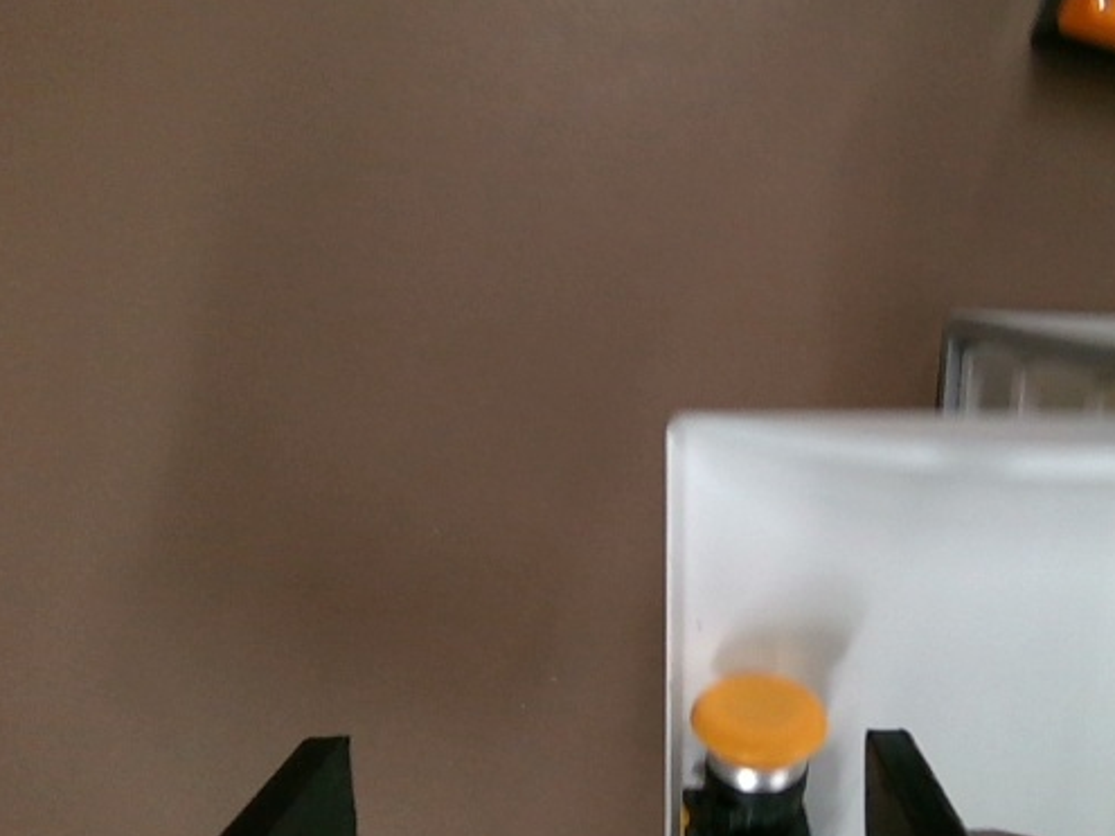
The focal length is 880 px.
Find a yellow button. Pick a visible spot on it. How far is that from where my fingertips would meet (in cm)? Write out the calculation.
Where the fingertips would meet: at (610, 749), depth: about 16.4 cm
Yellow button: at (764, 722), depth: about 23.7 cm
Forward = object depth - fingertip depth = 23.7 - 16.4 = 7.3 cm
Right of the fingertips: about 3.7 cm
Down from the fingertips: about 1.9 cm
Straight-line distance = sqrt(forward^2 + right^2 + down^2) = sqrt(7.3^2 + 3.7^2 + 1.9^2) = 8.4 cm
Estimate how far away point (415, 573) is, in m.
0.486
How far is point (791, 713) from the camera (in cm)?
24.0
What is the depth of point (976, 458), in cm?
21.7
